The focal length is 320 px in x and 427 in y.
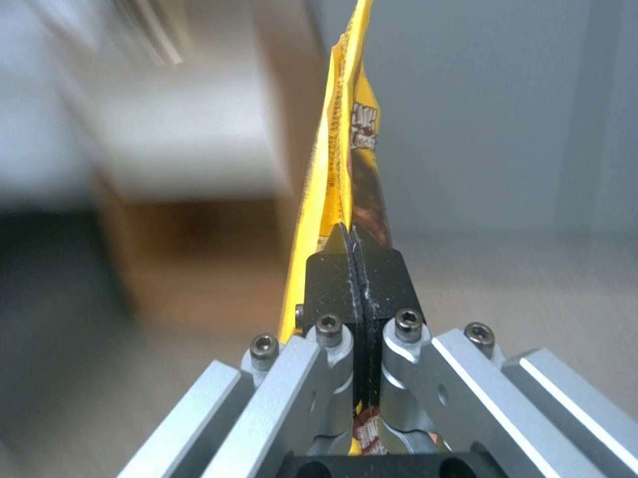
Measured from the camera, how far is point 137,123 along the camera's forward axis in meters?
0.47

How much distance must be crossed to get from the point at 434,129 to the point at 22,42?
67.6 cm

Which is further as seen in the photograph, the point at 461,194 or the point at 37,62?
the point at 461,194

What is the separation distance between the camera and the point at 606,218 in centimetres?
64.6

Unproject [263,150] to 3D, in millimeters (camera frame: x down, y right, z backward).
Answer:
(-94, -79, -456)

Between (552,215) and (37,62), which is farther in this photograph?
(552,215)

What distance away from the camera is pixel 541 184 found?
0.65 metres

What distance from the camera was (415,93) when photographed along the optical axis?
0.62 metres

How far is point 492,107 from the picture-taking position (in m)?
0.60

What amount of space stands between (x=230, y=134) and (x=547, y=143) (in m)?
0.58

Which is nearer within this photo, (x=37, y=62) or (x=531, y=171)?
(x=37, y=62)

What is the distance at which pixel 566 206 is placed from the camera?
656 mm

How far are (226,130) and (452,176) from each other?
47.5 centimetres

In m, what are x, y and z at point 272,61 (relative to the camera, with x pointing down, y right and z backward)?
(-0.187, -0.066, -0.451)

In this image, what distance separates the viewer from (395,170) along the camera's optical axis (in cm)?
71.2

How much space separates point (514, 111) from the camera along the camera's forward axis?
1.959 feet

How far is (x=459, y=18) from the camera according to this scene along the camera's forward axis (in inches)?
21.65

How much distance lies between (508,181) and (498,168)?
1.29 inches

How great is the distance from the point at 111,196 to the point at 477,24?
0.70 metres

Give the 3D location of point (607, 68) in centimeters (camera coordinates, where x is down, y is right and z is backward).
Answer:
(-21.3, 47.8, -53.1)

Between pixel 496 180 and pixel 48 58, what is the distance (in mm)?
790
